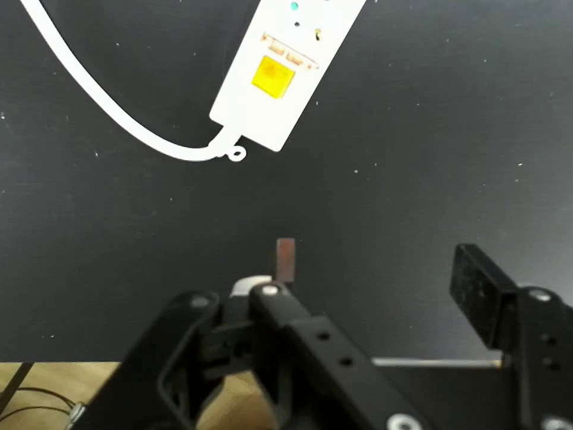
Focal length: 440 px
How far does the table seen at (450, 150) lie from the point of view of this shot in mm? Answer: 318
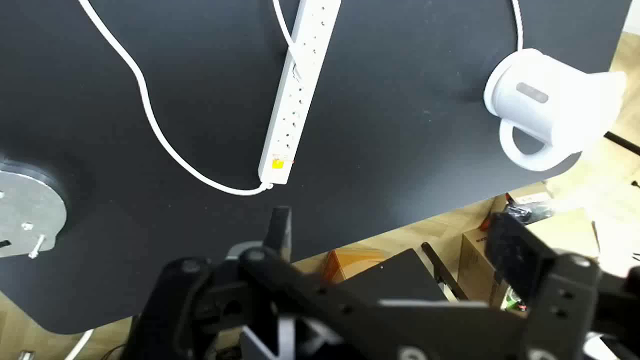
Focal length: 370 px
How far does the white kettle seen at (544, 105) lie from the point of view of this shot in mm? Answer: 653
